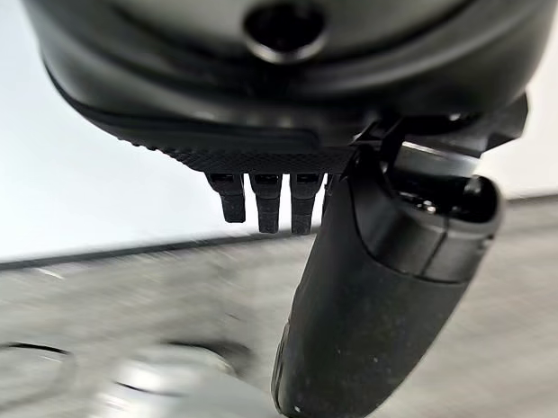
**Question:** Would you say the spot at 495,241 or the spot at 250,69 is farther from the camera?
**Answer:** The spot at 495,241

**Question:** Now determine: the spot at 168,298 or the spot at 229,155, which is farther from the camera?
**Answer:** The spot at 168,298

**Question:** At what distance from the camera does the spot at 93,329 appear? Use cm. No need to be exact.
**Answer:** ~52 centimeters

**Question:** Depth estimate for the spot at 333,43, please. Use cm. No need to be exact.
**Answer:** ~5 centimeters

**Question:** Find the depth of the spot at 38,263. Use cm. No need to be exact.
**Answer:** ~55 centimeters

